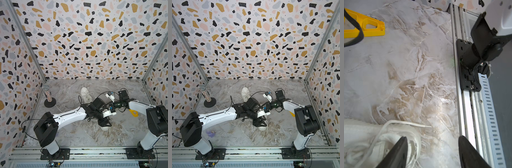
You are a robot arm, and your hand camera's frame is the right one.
Along the approach vector, what's the offset from the TCP to the shoe @ (x=344, y=138)? Don't use digits.
Four centimetres
How much more must the gripper move forward for its fingers to be level with the metal rail @ (x=467, y=101)? Don't use digits.
Eighteen centimetres
Could you work out how far sideways the hand needs to shift to line up with the metal rail @ (x=467, y=101)? Don't use digits.
Eleven centimetres to the right
In image terms, is the shoe @ (x=344, y=138) left of the end effector?
Yes
